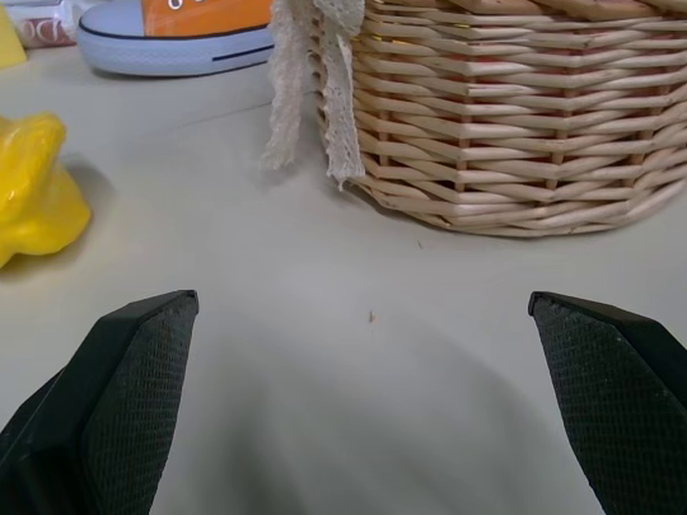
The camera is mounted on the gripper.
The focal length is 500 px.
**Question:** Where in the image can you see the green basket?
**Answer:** No green basket in view, so I can't say.

